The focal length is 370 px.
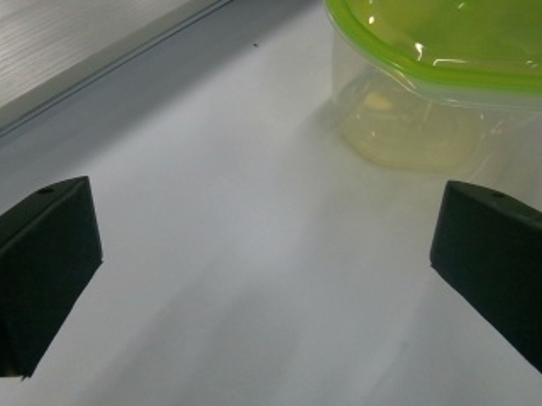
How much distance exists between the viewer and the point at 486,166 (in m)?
0.18

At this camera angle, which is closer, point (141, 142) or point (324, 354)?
point (324, 354)

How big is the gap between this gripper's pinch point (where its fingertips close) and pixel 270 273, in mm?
46

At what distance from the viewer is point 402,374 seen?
12.5 cm

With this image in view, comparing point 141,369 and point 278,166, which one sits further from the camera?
point 278,166

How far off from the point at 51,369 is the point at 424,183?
6.48 inches

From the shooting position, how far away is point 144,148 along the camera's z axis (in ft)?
0.56

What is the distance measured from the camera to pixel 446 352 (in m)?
0.13

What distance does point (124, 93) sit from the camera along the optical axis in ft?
0.62

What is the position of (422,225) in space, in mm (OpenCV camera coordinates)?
(62, 9, 158)

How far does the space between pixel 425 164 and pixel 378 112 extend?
37 millimetres

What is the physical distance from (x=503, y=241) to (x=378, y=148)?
0.351ft

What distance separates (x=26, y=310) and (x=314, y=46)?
0.679ft

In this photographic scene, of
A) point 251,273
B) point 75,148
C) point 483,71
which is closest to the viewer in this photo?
point 483,71

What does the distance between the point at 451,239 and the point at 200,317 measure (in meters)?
0.08

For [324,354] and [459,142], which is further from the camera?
[459,142]

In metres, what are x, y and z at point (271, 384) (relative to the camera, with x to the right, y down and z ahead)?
(0.000, 0.059, 0.119)

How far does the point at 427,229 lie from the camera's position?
0.515 ft

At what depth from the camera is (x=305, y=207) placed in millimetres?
159

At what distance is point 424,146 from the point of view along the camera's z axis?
0.18 meters

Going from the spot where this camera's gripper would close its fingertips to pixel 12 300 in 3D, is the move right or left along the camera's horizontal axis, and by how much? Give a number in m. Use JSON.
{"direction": "left", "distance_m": 0.041}

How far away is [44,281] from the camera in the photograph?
0.07 metres

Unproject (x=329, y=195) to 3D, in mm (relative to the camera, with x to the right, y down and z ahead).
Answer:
(25, -3, 163)

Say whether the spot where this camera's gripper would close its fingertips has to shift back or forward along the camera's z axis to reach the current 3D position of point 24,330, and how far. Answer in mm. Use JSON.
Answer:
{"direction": "back", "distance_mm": 44}

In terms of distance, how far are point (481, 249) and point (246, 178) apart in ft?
0.33

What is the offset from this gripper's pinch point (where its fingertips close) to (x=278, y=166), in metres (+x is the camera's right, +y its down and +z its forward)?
(0.007, -0.012, 0.062)

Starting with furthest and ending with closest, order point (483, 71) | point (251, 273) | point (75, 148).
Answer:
1. point (75, 148)
2. point (251, 273)
3. point (483, 71)
